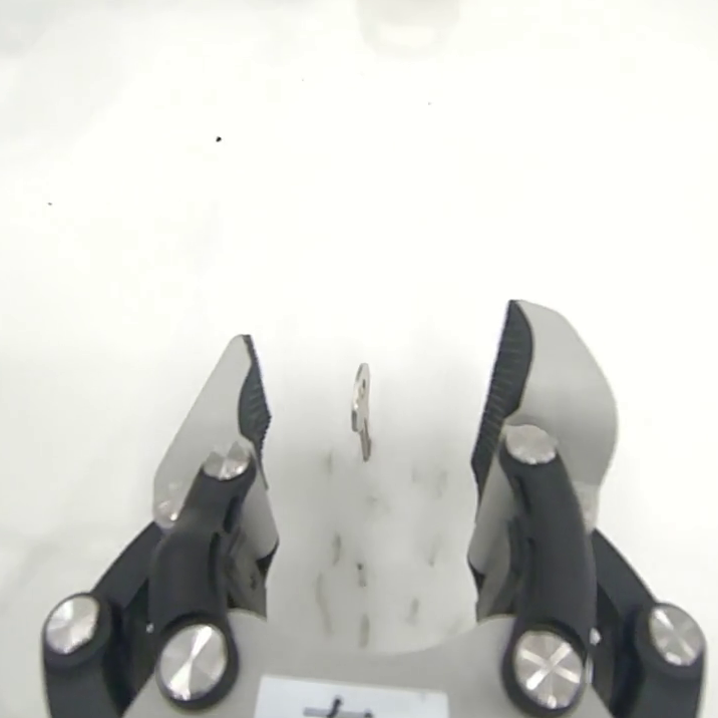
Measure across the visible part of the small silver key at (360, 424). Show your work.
Actual size ≈ 2.9 cm
Endpoints: (359, 365), (362, 457)
Apparent size = √((362 - 359)² + (457 - 365)²) = 92 px
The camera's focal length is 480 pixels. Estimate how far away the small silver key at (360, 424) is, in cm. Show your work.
Depth = focal length × actual size / apparent size = 480 × 2.9 / 92 = 15.1 cm
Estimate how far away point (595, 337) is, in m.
0.162
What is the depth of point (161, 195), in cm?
17.5
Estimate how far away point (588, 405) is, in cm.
8.7
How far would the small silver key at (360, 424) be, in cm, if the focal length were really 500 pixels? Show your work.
Depth = focal length × actual size / apparent size = 500 × 2.9 / 92 = 15.8 cm
